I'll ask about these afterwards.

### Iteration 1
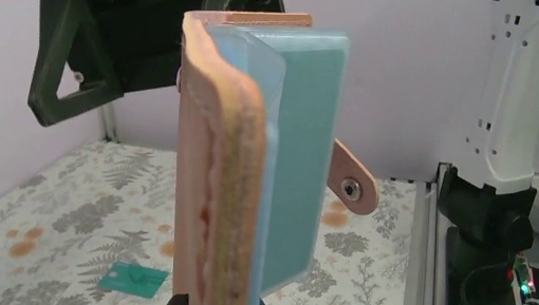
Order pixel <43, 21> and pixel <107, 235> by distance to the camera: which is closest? Pixel <43, 21> is closer.
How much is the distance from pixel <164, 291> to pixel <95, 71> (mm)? Somewhere around 414 mm.

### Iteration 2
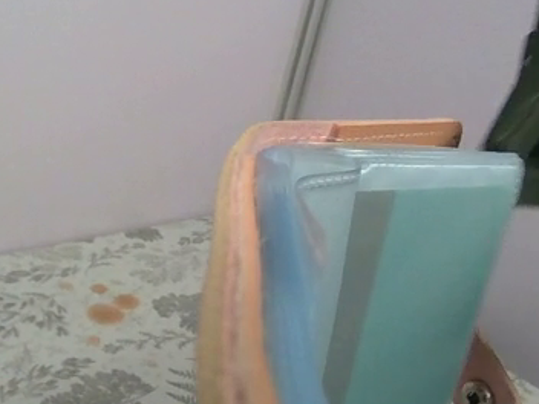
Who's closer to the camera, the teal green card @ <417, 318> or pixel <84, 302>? The nearer one is the teal green card @ <417, 318>.
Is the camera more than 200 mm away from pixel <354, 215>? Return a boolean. false
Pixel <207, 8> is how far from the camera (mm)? The depth is 871 mm.
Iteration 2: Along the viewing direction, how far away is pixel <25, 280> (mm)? 734 mm or so.
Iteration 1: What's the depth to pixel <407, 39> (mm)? I'd estimate 798 mm.
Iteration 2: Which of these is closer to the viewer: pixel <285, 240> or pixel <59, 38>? That would be pixel <285, 240>.
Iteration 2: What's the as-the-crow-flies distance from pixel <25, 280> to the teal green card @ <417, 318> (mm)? I'd say 685 mm.
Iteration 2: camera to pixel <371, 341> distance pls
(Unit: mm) 121 mm or so.
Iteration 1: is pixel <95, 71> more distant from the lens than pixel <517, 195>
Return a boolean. false
